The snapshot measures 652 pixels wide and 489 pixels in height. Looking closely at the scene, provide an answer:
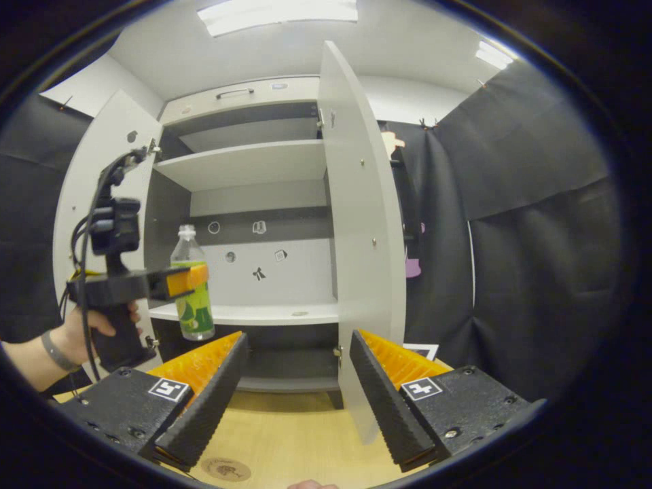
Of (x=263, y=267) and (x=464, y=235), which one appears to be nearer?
(x=263, y=267)

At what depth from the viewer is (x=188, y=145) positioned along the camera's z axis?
22.23 inches

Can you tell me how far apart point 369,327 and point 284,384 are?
43.6cm

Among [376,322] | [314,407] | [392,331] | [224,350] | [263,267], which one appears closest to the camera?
[224,350]

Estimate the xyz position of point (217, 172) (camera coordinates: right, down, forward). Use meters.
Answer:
(-0.313, -0.246, 0.556)

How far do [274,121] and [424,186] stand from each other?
79.2cm

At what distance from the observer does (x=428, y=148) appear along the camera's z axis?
3.331 ft

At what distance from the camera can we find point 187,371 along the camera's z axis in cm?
7.5

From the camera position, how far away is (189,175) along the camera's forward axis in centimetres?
52.9

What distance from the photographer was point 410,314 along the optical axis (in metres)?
0.956

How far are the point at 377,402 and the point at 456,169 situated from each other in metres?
1.235

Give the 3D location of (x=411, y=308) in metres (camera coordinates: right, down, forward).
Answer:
(0.421, 0.340, 0.957)

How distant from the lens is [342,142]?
296mm

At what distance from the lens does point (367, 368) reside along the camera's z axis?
0.106 m

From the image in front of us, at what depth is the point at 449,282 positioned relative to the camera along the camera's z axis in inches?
37.36

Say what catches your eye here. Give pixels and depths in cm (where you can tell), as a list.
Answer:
- wooden table [287, 435]
- cabinet [247, 173]: 59.7 cm
- small round coaster [225, 468]

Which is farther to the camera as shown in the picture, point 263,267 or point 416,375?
point 263,267

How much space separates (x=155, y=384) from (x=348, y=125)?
33.7cm
